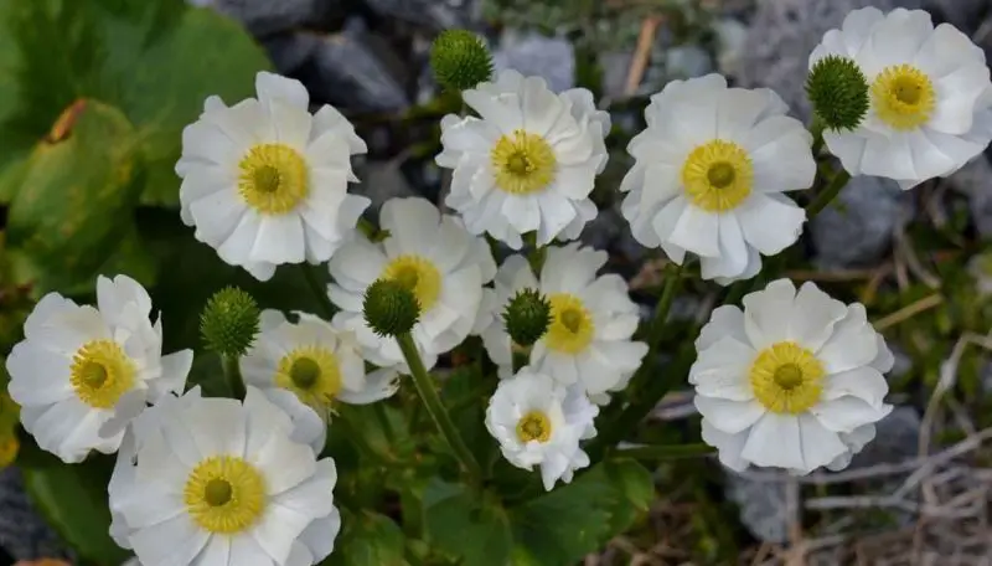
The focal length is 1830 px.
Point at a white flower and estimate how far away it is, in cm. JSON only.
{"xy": [717, 176], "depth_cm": 44.9}
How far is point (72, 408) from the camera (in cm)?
45.5
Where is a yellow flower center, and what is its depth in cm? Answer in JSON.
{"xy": [225, 494], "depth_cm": 43.4}
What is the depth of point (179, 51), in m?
0.614
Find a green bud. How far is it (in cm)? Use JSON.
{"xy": [838, 92], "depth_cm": 43.2}
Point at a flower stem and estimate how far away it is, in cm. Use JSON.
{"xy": [644, 372], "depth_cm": 51.1}
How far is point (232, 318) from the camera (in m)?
0.428
